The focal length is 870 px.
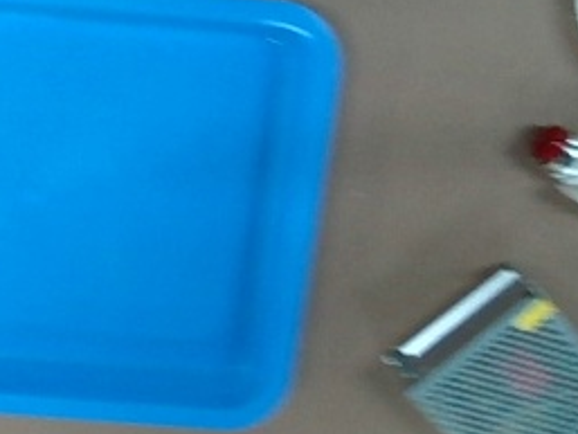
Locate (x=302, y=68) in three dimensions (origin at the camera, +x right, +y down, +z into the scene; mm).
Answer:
(6, -83, 489)

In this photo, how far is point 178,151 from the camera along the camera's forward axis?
1.678ft

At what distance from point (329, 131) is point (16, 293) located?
213mm

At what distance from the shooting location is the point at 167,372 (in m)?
0.554

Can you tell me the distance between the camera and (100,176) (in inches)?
20.00

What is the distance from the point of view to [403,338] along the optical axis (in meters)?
0.584

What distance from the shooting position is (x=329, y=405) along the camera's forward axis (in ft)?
1.939

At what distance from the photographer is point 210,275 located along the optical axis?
0.542 metres

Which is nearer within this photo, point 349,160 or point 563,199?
point 349,160

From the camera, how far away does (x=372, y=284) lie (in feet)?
1.861

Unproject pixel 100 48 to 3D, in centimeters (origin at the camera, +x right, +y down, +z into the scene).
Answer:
(-10.8, -9.6, 48.3)

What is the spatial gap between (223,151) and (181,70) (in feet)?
0.180

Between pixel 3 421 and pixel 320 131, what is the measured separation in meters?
0.277

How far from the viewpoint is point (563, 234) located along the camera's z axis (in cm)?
58.0

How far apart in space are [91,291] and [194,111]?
5.09 inches

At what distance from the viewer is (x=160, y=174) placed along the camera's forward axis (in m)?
0.514

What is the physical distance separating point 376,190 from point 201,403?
0.560ft

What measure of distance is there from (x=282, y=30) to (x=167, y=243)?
14.8 centimetres

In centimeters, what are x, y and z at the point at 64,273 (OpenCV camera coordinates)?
(-13.8, 3.5, 52.4)
